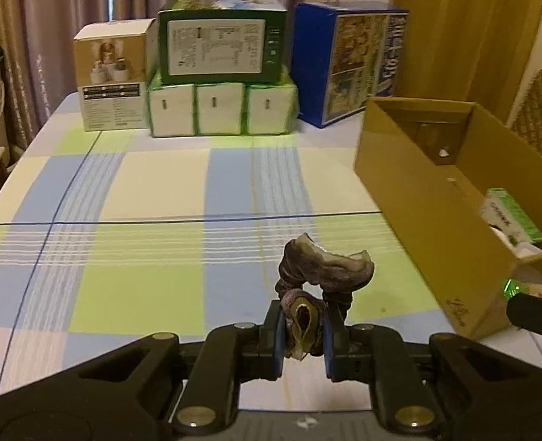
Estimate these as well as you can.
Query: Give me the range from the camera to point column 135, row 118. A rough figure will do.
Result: Roughly 0.63 m from the viewpoint.
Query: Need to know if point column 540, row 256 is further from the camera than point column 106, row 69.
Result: No.
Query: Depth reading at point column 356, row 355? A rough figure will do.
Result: That's 0.09 m.
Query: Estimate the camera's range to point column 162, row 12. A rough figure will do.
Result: 0.49 m.
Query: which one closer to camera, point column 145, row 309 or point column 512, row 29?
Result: Looks like point column 145, row 309.
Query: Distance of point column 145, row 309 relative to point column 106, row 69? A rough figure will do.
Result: My estimate is 0.43 m.
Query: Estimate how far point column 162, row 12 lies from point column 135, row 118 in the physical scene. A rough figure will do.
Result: I'd say 0.21 m.
